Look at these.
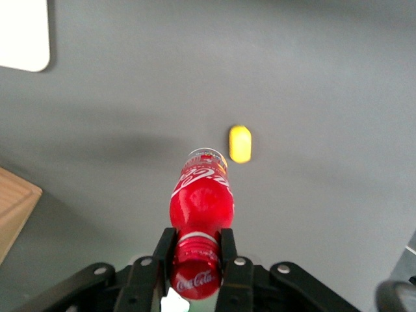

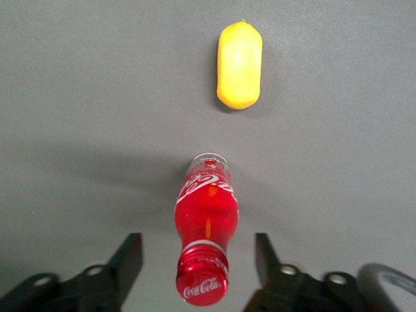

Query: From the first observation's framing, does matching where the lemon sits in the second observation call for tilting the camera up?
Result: no
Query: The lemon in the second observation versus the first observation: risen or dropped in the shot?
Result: risen
